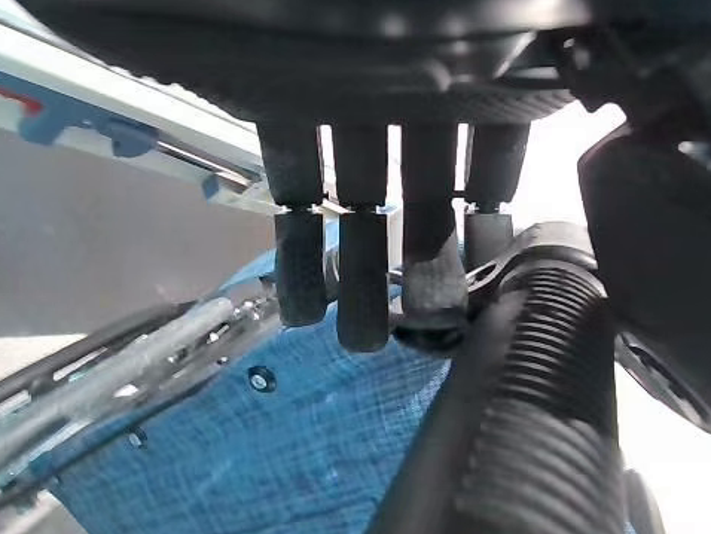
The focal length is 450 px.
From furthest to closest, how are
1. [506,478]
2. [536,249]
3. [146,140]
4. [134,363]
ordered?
[146,140], [134,363], [536,249], [506,478]

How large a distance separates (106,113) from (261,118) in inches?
8.23

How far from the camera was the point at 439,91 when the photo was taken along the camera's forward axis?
0.211 ft

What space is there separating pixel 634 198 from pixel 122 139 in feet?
0.893

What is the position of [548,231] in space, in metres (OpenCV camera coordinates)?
(0.040, -0.007, 0.090)

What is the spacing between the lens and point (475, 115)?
0.074 m

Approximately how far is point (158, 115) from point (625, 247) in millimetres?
255

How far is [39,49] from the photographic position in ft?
0.689

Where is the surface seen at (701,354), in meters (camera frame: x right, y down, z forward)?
(0.048, 0.012, 0.058)

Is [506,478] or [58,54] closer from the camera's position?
[506,478]

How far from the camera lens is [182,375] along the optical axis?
0.192 m

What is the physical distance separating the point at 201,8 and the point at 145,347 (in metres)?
0.165

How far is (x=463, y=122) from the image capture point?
8.0cm

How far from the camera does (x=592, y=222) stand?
2.58 inches

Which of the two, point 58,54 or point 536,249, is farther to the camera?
point 58,54

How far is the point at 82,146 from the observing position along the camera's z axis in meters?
0.264

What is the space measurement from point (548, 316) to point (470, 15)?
0.041 metres

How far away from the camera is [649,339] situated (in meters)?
0.064

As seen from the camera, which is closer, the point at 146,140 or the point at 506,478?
the point at 506,478

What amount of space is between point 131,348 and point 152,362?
0.44 inches

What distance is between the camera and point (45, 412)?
191mm

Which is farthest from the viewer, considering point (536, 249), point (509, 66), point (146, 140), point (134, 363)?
point (146, 140)

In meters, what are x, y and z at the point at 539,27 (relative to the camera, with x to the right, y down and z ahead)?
(0.022, -0.028, 0.052)
